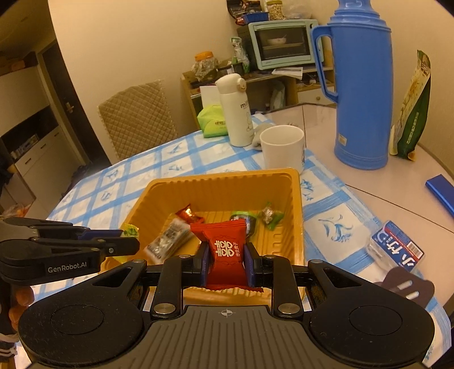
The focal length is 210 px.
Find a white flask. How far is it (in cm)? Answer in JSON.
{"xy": [230, 85], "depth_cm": 44.7}
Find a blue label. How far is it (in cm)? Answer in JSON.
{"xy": [391, 238], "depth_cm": 21.8}
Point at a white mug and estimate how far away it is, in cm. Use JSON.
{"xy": [275, 136], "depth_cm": 40.9}
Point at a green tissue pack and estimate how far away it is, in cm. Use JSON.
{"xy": [212, 121], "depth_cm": 60.2}
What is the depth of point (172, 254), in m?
0.329
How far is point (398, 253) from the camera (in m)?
0.199
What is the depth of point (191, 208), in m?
0.396
